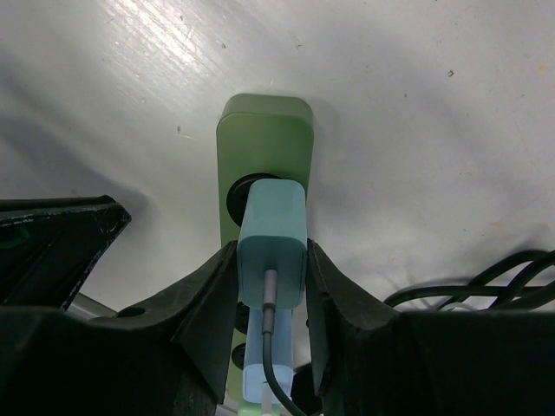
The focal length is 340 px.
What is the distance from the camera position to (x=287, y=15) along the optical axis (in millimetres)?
153

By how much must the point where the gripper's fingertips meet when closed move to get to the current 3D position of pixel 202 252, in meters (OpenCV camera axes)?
(-0.051, 0.013, 0.085)

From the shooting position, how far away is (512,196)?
0.203 m

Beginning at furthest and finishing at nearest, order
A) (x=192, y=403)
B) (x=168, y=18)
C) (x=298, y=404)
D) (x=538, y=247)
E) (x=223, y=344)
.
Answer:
(x=298, y=404), (x=538, y=247), (x=168, y=18), (x=223, y=344), (x=192, y=403)

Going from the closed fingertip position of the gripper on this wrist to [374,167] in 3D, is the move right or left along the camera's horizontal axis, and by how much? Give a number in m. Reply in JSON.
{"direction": "right", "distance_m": 0.056}

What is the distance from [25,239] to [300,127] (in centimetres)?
12.9

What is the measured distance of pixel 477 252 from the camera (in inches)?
8.97

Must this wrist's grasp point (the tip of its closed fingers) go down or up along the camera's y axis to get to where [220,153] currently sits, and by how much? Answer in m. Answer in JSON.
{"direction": "up", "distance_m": 0.043}

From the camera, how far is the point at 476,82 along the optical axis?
0.549ft

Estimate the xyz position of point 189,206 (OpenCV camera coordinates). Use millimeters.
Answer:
(-59, 0, 213)

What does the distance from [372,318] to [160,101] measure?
156 mm

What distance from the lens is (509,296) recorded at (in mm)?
216

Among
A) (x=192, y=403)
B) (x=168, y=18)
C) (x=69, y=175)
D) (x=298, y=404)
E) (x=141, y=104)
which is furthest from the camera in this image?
(x=298, y=404)

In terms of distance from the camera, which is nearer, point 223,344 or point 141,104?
point 223,344

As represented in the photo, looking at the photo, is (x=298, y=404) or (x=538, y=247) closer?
(x=538, y=247)

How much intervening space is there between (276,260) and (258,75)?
9.4 cm

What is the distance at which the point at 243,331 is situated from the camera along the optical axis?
232mm

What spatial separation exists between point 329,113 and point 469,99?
0.071 m

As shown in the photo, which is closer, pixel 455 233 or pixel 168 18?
pixel 168 18

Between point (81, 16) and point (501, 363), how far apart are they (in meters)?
0.197

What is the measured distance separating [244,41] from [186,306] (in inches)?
5.10

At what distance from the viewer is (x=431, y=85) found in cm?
16.9

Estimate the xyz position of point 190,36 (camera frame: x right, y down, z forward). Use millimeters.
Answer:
(-44, -80, 159)

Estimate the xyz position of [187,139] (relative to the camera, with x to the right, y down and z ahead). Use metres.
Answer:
(-0.054, -0.037, 0.188)

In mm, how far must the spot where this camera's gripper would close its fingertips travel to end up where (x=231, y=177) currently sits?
43

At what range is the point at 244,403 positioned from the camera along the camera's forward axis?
0.203 meters

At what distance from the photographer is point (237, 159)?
16.2 centimetres
